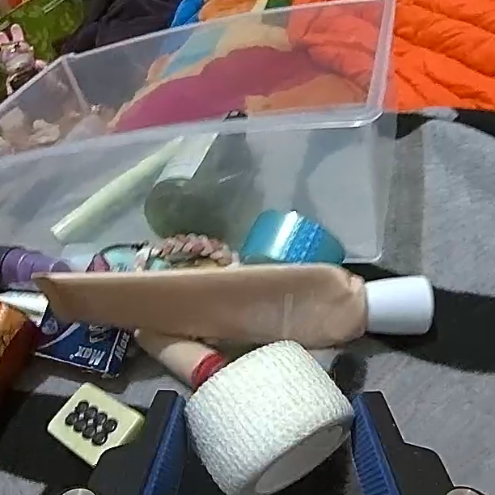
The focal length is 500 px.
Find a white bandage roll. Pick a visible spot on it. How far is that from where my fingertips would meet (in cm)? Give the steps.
Where the fingertips would meet: pixel (268, 421), depth: about 12.9 cm
White bandage roll: pixel (271, 427), depth: about 10.6 cm
Forward = object depth - fingertip depth = 10.6 - 12.9 = -2.3 cm
Right of the fingertips: about 0.1 cm
Down from the fingertips: about -0.5 cm
Straight-line distance = sqrt(forward^2 + right^2 + down^2) = sqrt((-2.3)^2 + 0.1^2 + (-0.5)^2) = 2.4 cm
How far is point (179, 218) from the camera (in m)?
0.224
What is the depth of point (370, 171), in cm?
17.9
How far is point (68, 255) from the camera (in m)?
0.251
